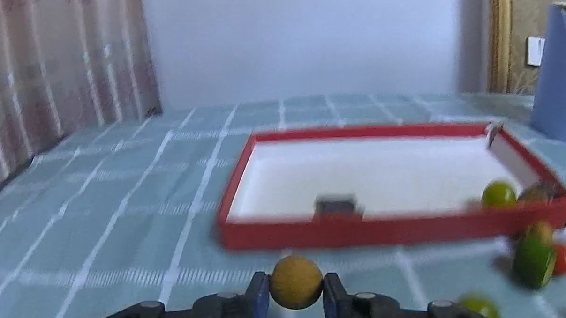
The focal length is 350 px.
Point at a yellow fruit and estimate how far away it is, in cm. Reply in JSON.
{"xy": [297, 278], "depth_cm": 13.8}
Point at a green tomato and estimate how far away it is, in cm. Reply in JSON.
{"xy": [500, 193], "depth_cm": 26.8}
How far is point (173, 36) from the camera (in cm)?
113.7
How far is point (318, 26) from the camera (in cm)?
103.6
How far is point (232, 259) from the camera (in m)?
0.263
